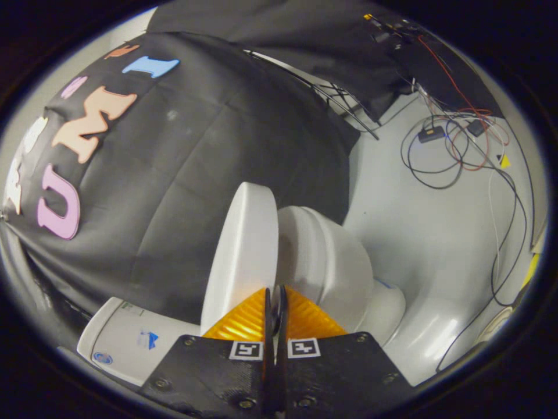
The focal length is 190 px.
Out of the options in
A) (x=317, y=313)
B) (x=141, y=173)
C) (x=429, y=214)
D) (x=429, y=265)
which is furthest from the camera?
(x=141, y=173)

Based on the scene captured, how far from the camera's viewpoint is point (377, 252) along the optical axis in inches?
22.86

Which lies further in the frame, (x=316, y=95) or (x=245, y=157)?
(x=316, y=95)

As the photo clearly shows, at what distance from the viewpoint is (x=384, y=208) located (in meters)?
0.637

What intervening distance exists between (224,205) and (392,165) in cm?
69.0

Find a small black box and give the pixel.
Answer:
(430, 134)

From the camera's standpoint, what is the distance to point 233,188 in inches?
25.43

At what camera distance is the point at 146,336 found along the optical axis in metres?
0.276

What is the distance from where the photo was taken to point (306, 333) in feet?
0.256

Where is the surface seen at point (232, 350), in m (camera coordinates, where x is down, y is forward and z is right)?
(0.069, 0.058, -0.020)

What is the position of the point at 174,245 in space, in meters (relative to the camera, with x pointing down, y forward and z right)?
(0.151, 0.617, -0.385)

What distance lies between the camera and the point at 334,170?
814mm

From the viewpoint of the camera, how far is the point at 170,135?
548 millimetres

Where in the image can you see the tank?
[127, 340]

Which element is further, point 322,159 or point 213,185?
point 322,159

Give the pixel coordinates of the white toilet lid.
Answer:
(242,250)

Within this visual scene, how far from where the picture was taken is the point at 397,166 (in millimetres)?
641

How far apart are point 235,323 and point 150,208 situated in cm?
64.7

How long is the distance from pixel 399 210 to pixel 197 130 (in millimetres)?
772

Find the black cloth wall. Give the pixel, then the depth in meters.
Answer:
(200, 151), 0.589 meters

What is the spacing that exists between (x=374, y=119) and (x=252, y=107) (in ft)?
2.162
